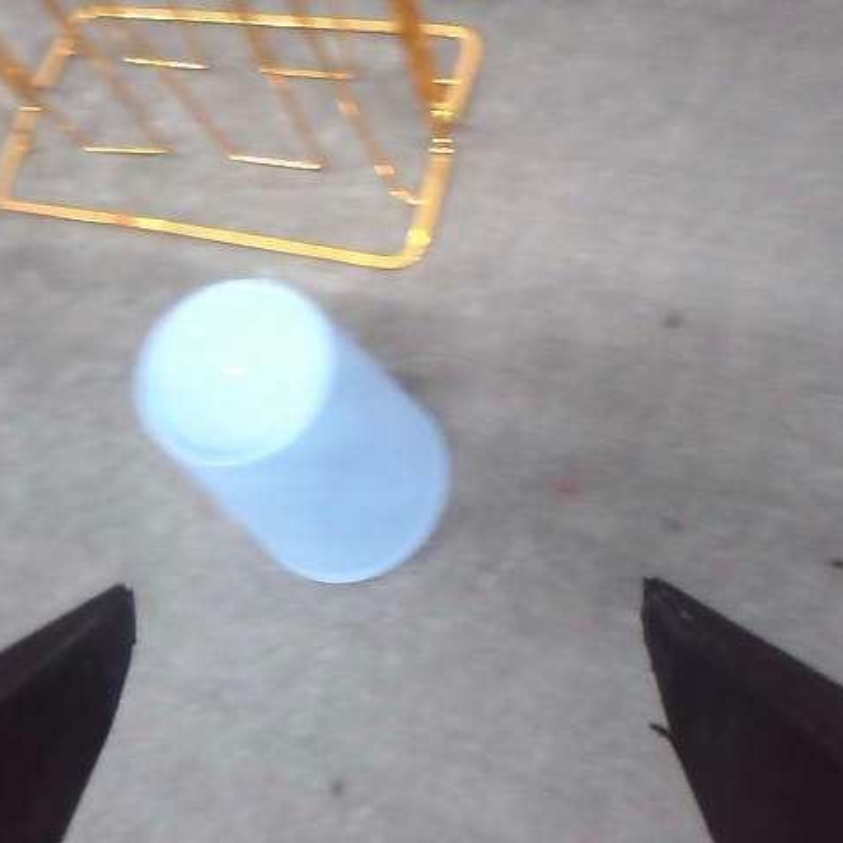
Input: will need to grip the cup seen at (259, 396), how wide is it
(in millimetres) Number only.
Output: 61
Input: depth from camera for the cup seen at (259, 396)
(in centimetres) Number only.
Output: 21.1
